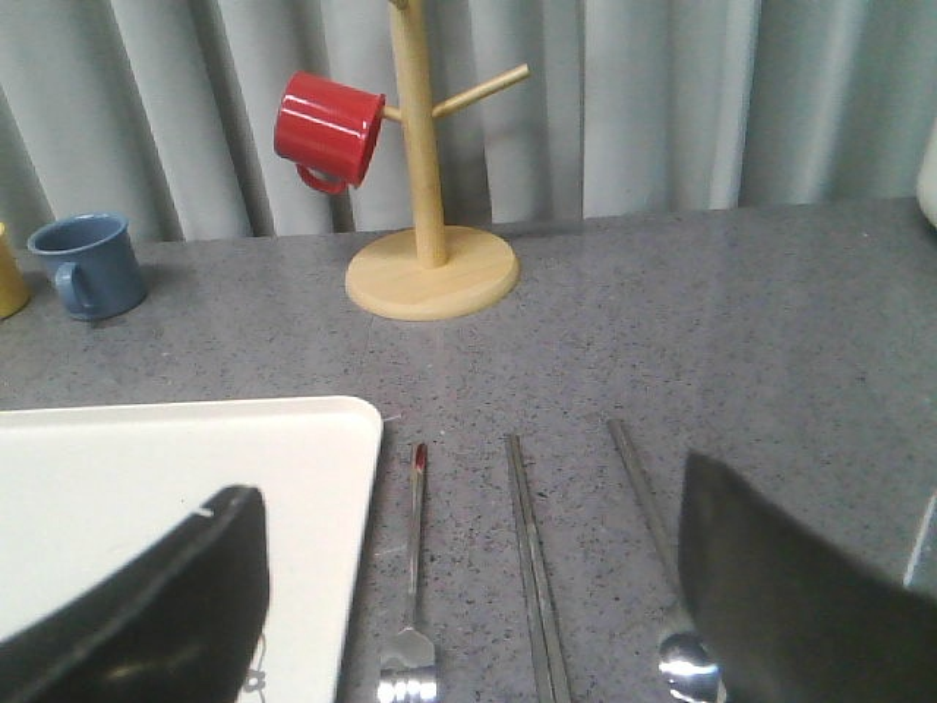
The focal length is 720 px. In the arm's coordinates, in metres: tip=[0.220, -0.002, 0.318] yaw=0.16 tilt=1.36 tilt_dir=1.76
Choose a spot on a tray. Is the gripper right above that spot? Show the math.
Tray: at (98, 482)
Spot straight below the gripper: below the image
Error right in the image: about -0.243 m
Error up in the image: about 0.232 m
Image right, in the arm's axes = (cos(yaw), sin(yaw)) = (cos(0.16), sin(0.16)) = (0.987, 0.159)
Image up, in the arm's axes = (-sin(yaw), cos(yaw)) = (-0.159, 0.987)
Move = error right * image right + error up * image up = -0.243 * (0.987, 0.159) + 0.232 * (-0.159, 0.987) = (-0.277, 0.190) m
Goal = tip + move = (0.220, -0.002) + (-0.277, 0.190) = (-0.057, 0.188) m
Distance to move = sqrt((-0.277)^2 + 0.190^2) = 0.336 m
Lined up (within 0.02 m)? 0.336 >= 0.02, so no
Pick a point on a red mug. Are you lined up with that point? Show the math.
Red mug: at (327, 128)
Spot straight below the gripper: below the image
Error right in the image: about -0.110 m
Error up in the image: about 0.433 m
Image right, in the arm's axes = (cos(yaw), sin(yaw)) = (cos(0.16), sin(0.16)) = (0.987, 0.159)
Image up, in the arm's axes = (-sin(yaw), cos(yaw)) = (-0.159, 0.987)
Move = error right * image right + error up * image up = -0.110 * (0.987, 0.159) + 0.433 * (-0.159, 0.987) = (-0.177, 0.410) m
Goal = tip + move = (0.220, -0.002) + (-0.177, 0.410) = (0.043, 0.408) m
Distance to move = sqrt((-0.177)^2 + 0.410^2) = 0.447 m
Lined up (within 0.02 m)? 0.447 >= 0.02, so no
